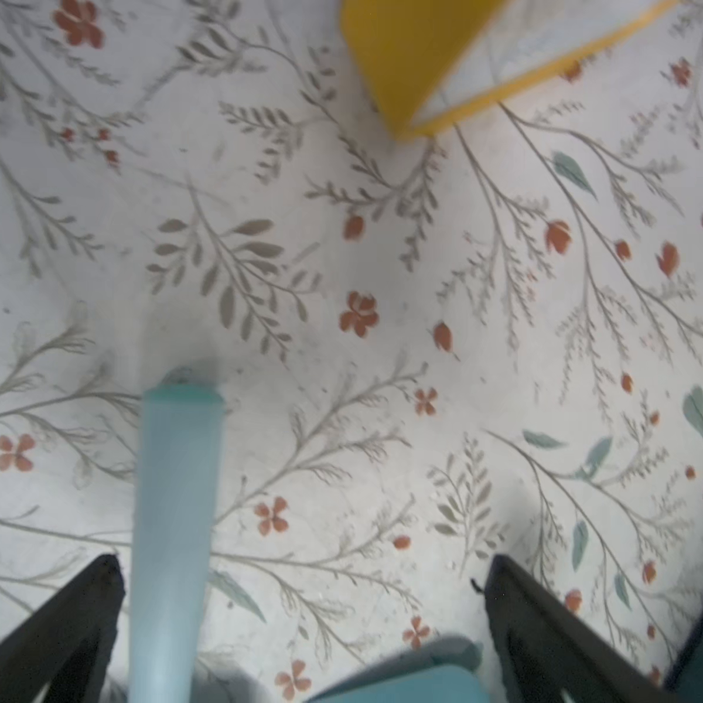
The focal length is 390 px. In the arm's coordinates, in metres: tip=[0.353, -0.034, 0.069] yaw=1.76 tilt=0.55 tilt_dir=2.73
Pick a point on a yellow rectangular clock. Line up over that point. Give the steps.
Yellow rectangular clock: pixel (444, 57)
Going straight down, the gripper lands at: (254, 493)
Offset right in the image ≈ 0.039 m
Offset up in the image ≈ 0.122 m
Image right, in the arm's axes = (cos(yaw), sin(yaw)) = (cos(1.76), sin(1.76)) = (-0.188, 0.982)
Image up, in the arm's axes = (-sin(yaw), cos(yaw)) = (-0.982, -0.188)
Move = offset right * image right + offset up * image up = 0.039 * (-0.188, 0.982) + 0.122 * (-0.982, -0.188) = (-0.127, 0.015) m
New position = tip + move = (0.353, -0.034) + (-0.127, 0.015) = (0.226, -0.019) m
Length of the move = sqrt((-0.127)^2 + 0.015^2) = 0.128 m
Already lined up (within 0.02 m)? 0.128 >= 0.02, so no
